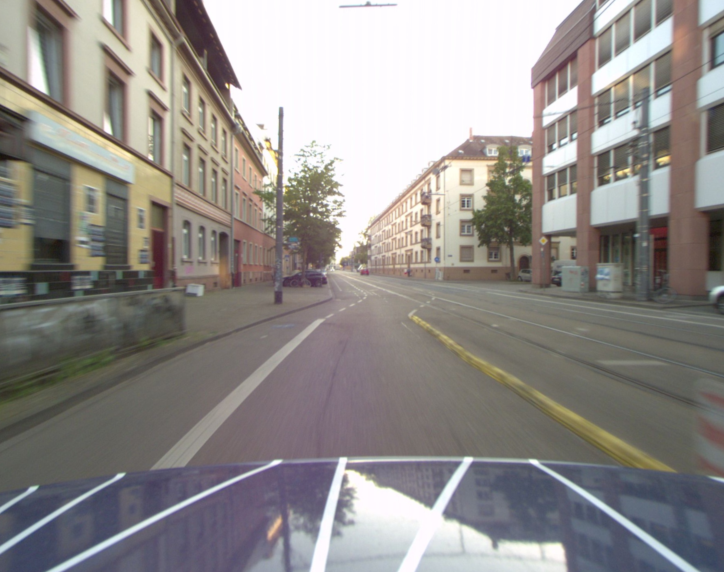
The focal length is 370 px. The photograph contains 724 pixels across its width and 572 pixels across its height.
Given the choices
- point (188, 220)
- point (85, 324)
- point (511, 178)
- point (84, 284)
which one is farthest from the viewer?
point (511, 178)

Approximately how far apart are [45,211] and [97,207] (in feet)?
6.55

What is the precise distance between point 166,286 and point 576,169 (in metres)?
24.8

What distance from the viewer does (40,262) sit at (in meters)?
8.23

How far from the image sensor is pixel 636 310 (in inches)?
591

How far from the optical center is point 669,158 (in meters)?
18.5

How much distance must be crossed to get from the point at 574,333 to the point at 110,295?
12.7 m

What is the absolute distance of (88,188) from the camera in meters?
9.56

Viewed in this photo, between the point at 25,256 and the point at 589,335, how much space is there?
42.4ft

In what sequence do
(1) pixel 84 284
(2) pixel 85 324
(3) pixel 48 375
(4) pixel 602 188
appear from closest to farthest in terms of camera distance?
(3) pixel 48 375, (2) pixel 85 324, (1) pixel 84 284, (4) pixel 602 188

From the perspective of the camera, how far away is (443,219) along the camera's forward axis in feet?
154

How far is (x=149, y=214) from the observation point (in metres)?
13.3

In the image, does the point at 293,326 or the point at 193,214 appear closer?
the point at 293,326

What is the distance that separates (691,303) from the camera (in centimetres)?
1590

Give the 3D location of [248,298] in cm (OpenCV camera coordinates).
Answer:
(-586, 59, 1873)

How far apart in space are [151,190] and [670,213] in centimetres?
2176

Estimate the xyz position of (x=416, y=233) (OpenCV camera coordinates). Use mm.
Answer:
(8788, -8809, 61593)

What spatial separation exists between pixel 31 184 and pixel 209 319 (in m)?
5.29

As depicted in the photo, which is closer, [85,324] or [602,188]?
[85,324]

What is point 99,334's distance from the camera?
17.4 feet

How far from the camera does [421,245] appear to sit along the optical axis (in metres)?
58.4

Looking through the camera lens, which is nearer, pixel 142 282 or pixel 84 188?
pixel 84 188

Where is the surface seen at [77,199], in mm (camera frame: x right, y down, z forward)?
(-7400, -2253, 9161)
